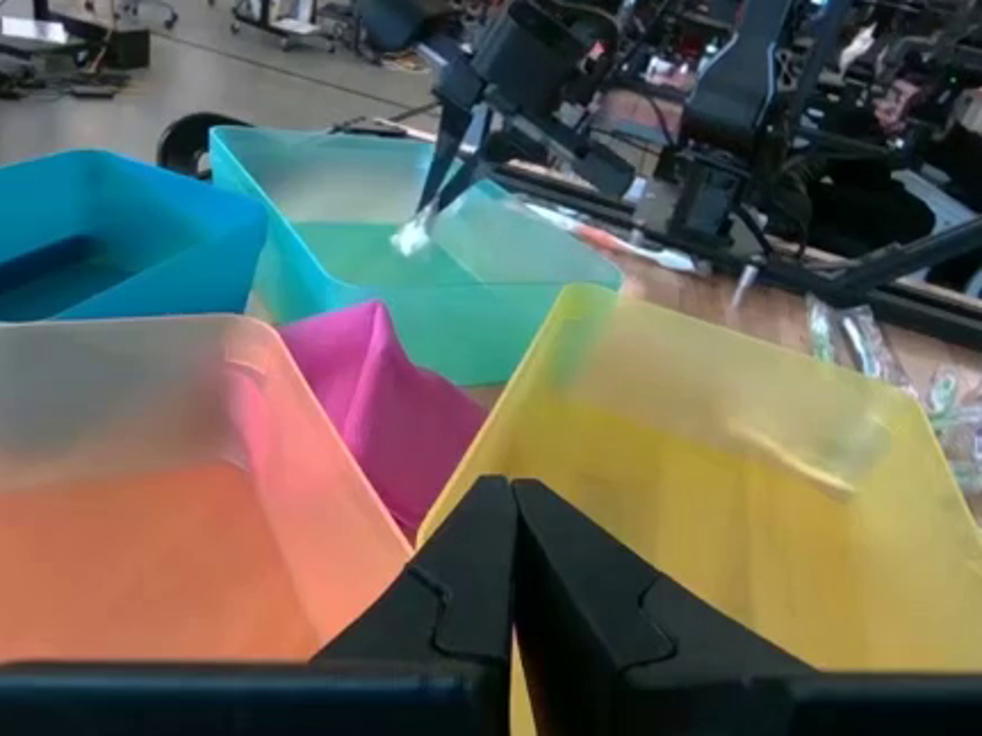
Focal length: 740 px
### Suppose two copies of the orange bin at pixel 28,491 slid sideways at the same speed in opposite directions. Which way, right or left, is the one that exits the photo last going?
Right.

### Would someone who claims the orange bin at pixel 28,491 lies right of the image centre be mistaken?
Yes.

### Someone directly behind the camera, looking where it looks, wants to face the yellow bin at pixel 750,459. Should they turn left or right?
Right.

